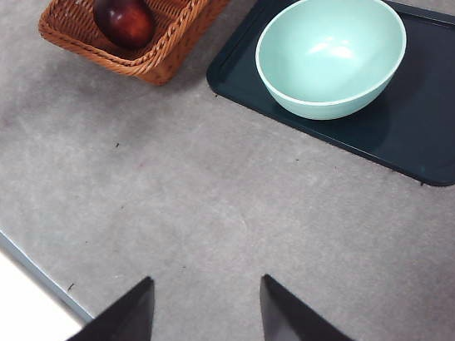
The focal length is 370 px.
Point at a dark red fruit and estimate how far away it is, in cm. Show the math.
Position in the image: (126, 20)
Edges: (96, 25), (154, 25)
Apparent size = 154 - 96 = 58 px
Physical size ~ 6.4 cm
Depth = focal length * physical size / apparent size = 370 * 6.4 / 58 = 40.8 cm
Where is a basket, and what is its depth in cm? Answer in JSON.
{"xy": [166, 50], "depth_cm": 36.8}
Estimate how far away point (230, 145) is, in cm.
37.6
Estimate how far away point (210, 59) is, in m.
0.43
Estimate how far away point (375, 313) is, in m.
0.28
